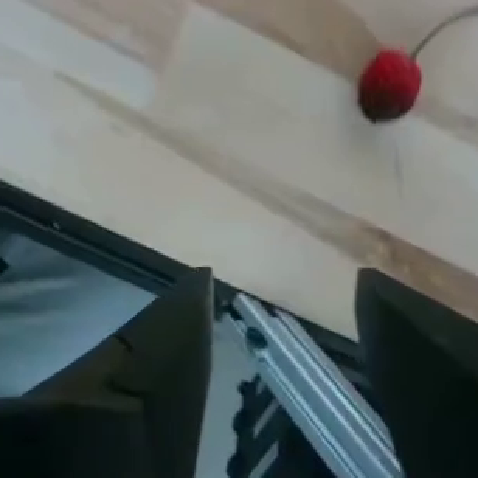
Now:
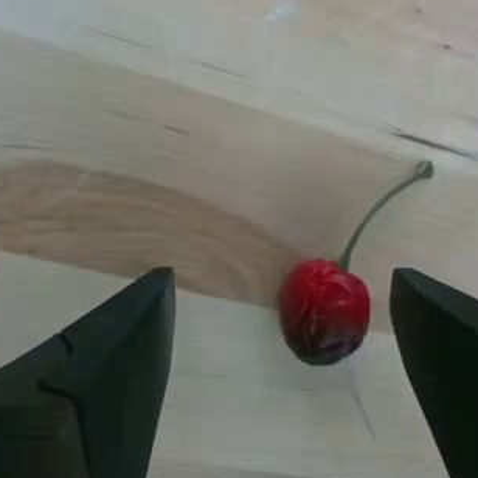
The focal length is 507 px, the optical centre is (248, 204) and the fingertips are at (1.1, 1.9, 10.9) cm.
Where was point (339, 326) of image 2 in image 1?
[394, 95]
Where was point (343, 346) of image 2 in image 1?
[395, 107]
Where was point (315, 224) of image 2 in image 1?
[400, 24]
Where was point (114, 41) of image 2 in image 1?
out of view
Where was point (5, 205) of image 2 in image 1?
out of view
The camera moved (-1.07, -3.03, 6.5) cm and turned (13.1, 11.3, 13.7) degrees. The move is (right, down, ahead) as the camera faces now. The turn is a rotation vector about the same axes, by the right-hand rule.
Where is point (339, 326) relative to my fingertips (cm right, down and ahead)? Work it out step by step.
In image 1: (394, 95)
Lens distortion: small
With the camera's turn undone = (394, 95) rotated by (-13.1, -11.3, -13.7) degrees = (274, 195)
Shift in y = 195 − 326 = -131 px
Pixels from centre = 195 − 204 = -9 px
Depth = (focal length × move down − pixels from centre × move ahead) ÷ shift = (507 × (-3.03) − (-9) × 6.5) ÷ (-131) = (-1536.21 − (-58.5)) ÷ (-131) = -1477.71 ÷ (-131) = 11.3 cm
Right of the camera = (x − centre x) × depth ÷ focal length = (339 − 248) × 11.3 ÷ 507 = 2.0 cm
Down from the camera = (y − centre y) × depth ÷ focal length = (326 − 204) × 11.3 ÷ 507 = 2.7 cm
Offset = (right, down, depth) − fingertips = (2.0, 2.7, 11.3) − (1.1, 1.9, 10.9) = (0.9, 0.8, 0.4) cm
Between the fingers? yes
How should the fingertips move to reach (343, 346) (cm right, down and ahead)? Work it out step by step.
In image 1: (395, 107)
Lens distortion: small
With the camera's turn undone = (395, 107) rotated by (-13.1, -11.3, -13.7) degrees = (278, 206)
Shift in y = 206 − 346 = -140 px
Pixels from centre = 206 − 204 = 2 px
Depth = (focal length × move down − pixels from centre × move ahead) ÷ shift = (507 × (-3.03) − 2 × 6.5) ÷ (-140) = (-1536.21 − 13) ÷ (-140) = -1549.21 ÷ (-140) = 11.1 cm
Right of the camera = (x − centre x) × depth ÷ focal length = (343 − 248) × 11.1 ÷ 507 = 2.1 cm
Down from the camera = (y − centre y) × depth ÷ focal length = (346 − 204) × 11.1 ÷ 507 = 3.1 cm
Offset = (right, down, depth) − fingertips = (2.1, 3.1, 11.1) − (1.1, 1.9, 10.9) = (1.0, 1.2, 0.2) cm
Between the fingers? maybe
